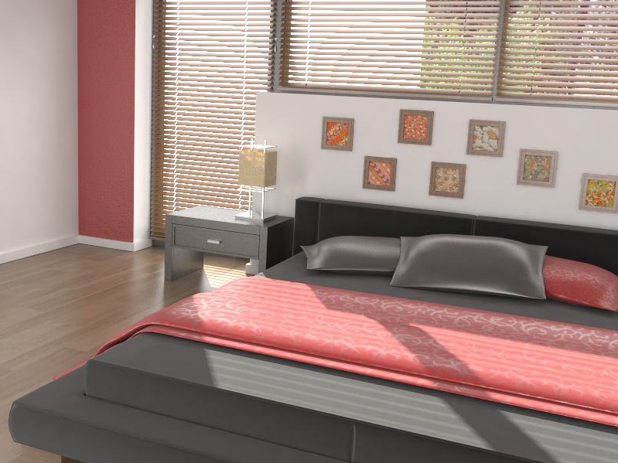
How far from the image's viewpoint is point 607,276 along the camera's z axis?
10.5 feet

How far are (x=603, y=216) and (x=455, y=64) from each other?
1245mm

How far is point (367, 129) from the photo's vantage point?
13.6ft

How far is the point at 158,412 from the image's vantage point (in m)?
2.18

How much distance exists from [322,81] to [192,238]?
1.33 metres

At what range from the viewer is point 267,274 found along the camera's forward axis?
134 inches

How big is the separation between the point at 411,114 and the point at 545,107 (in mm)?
743

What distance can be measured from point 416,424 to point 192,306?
3.62 ft

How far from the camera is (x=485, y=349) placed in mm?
2384

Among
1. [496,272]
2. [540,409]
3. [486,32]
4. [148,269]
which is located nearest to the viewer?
[540,409]

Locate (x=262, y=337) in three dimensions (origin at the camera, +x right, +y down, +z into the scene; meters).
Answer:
(-0.16, 0.37, 2.42)

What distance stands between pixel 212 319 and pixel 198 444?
2.03 feet

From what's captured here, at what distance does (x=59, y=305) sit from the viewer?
374 centimetres

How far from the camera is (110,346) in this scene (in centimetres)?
269

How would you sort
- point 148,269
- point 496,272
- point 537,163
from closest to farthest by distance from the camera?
point 496,272
point 537,163
point 148,269

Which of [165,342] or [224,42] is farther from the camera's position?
[224,42]

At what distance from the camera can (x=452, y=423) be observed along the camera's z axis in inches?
76.5

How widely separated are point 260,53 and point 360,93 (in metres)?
0.80

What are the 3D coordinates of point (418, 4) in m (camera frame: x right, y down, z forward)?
(0.67, -1.39, 4.17)

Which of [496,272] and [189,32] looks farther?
[189,32]

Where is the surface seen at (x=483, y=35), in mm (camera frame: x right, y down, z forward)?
(1055, -1186, 4127)

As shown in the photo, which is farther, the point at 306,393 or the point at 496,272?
the point at 496,272

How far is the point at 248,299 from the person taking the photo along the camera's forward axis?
2.82 m
